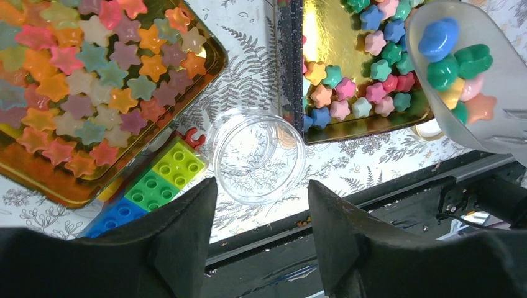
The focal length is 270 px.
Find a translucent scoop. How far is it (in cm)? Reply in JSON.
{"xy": [496, 136], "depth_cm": 18.9}
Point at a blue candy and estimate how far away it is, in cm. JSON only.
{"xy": [438, 41], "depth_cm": 14.6}
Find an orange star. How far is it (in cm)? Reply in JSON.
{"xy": [192, 63], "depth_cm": 23.4}
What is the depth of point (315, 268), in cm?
39.1
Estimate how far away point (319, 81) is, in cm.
27.0
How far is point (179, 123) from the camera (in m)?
0.26
